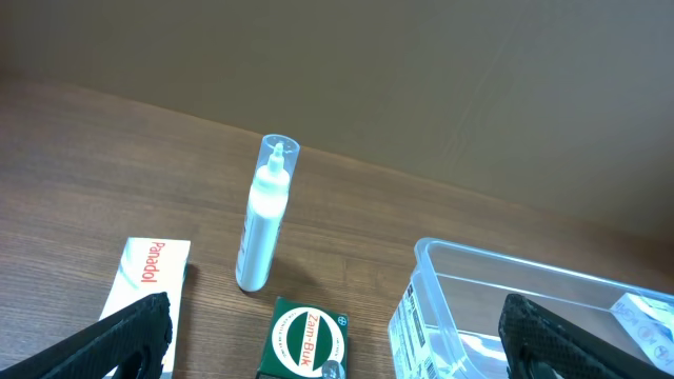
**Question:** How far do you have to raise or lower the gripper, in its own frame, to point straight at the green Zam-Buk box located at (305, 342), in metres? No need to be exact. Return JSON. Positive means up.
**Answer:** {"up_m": -0.14}

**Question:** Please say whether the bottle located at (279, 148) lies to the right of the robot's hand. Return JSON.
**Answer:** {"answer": false}

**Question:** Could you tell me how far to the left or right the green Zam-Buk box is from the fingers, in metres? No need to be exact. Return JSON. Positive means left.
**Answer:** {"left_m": 0.02}

